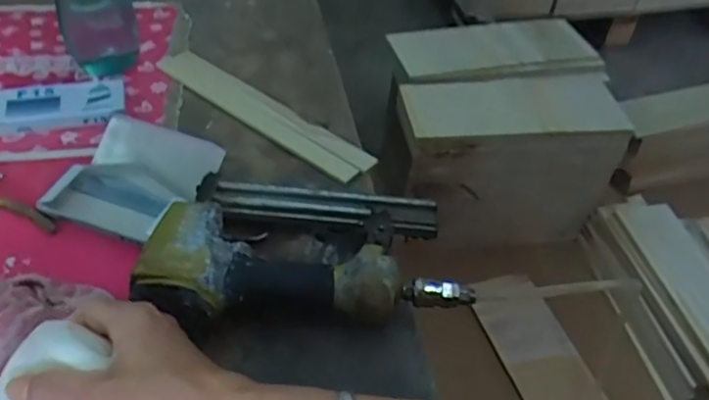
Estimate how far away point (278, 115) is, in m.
0.640
